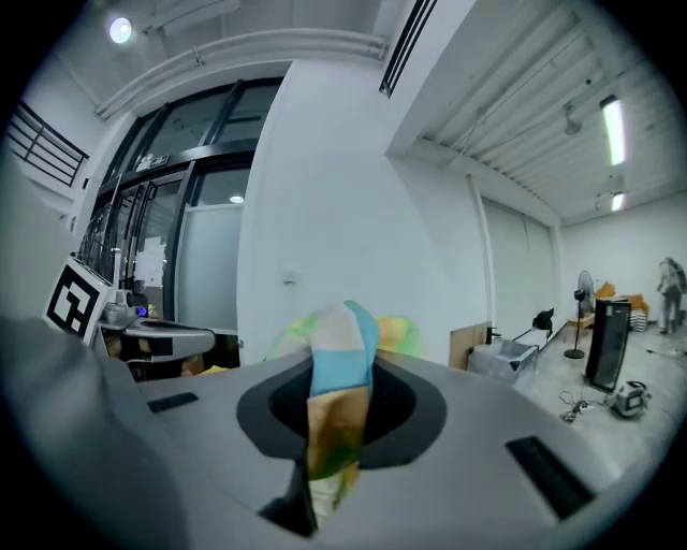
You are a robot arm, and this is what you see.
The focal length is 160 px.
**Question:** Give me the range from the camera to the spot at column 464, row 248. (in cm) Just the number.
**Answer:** 142.1

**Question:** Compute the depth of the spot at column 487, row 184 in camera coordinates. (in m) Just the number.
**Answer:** 1.604

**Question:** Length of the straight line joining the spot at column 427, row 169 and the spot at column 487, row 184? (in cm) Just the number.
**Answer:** 104.1

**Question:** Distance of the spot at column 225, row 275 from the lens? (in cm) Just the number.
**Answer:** 127.6

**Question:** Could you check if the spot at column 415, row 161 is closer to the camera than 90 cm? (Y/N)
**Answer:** N.

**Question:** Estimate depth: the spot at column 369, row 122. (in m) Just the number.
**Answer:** 1.356

